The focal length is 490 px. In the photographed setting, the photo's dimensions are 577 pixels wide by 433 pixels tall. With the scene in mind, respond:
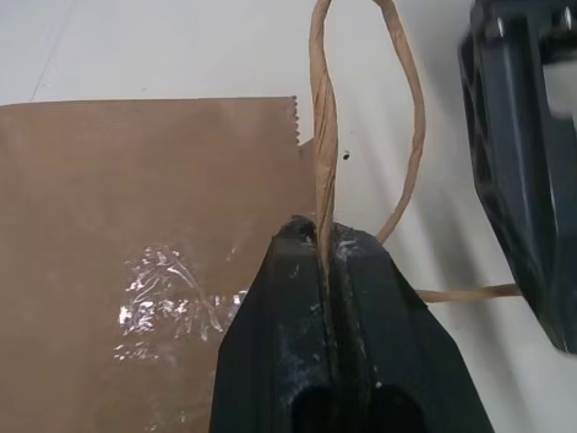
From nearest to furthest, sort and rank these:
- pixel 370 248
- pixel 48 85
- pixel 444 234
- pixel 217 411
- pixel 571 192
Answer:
pixel 217 411, pixel 370 248, pixel 571 192, pixel 444 234, pixel 48 85

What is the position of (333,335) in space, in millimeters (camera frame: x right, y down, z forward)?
(6, 17, 70)

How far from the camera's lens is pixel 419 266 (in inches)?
7.17

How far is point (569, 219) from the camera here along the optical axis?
10.2cm

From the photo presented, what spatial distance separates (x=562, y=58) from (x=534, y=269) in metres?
0.064

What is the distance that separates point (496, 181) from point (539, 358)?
0.244 ft

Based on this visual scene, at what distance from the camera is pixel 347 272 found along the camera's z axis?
0.074 meters

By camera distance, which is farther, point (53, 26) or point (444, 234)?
point (53, 26)

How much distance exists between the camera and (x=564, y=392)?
0.483 ft

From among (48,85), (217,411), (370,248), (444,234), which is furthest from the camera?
(48,85)

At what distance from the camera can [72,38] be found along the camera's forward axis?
391 millimetres

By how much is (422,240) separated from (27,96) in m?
0.323

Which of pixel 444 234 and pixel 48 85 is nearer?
pixel 444 234

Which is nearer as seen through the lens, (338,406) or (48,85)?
(338,406)

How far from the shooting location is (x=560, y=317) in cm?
10.1

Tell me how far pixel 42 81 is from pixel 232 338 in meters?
0.374

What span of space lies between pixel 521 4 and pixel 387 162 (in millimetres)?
99

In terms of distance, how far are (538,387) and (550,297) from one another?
64 millimetres

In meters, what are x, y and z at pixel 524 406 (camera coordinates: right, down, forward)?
(0.071, 0.057, 0.149)

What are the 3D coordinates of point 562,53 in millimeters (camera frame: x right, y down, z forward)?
(72, -43, 126)

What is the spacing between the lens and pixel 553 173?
104mm

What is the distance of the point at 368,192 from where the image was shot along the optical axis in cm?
20.3

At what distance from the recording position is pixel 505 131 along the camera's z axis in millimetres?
111
